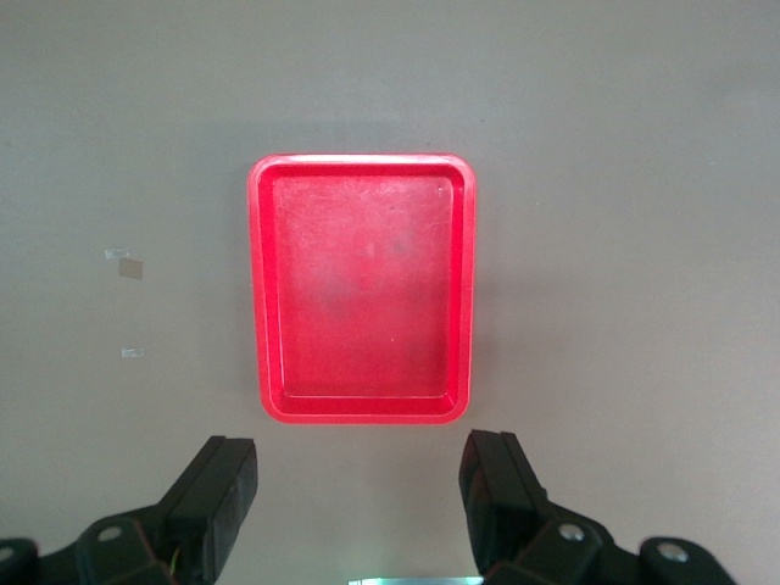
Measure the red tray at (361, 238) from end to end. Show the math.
Physical span: about 33.0 cm
Edge pixels: (361, 155), (361, 422)
Span in the image = 422 - 155 = 267 px
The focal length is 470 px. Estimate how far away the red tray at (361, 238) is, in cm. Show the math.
Depth = focal length * physical span / span in the image = 470 * 33.0 / 267 = 58.1 cm
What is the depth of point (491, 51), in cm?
53.8
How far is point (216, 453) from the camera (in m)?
0.196
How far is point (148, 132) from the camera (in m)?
0.560
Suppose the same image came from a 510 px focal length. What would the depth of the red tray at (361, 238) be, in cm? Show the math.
Depth = focal length * physical span / span in the image = 510 * 33.0 / 267 = 63.0 cm
